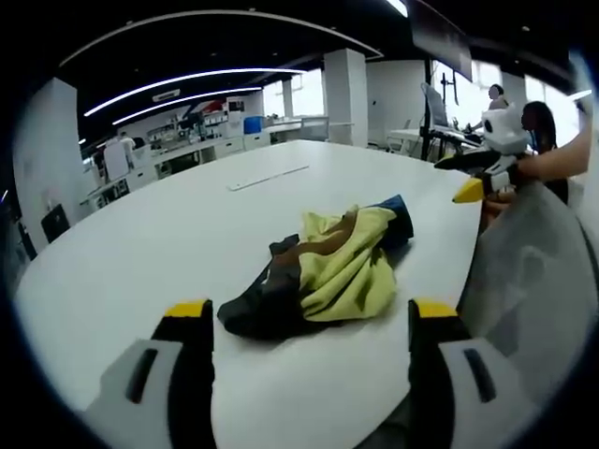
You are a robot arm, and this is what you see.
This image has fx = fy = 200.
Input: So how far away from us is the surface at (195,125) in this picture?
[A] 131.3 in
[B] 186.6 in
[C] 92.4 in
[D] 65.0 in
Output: B
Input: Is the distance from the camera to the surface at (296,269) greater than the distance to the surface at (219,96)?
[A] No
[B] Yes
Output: A
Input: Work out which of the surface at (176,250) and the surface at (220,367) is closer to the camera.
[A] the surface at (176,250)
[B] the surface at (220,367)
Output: B
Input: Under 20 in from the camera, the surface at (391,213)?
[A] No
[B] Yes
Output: B
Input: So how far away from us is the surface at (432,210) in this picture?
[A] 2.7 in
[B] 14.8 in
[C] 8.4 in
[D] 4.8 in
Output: B
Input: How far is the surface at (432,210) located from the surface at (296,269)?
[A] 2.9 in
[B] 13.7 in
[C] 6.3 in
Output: B
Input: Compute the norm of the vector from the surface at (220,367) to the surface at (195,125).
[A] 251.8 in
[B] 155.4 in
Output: A
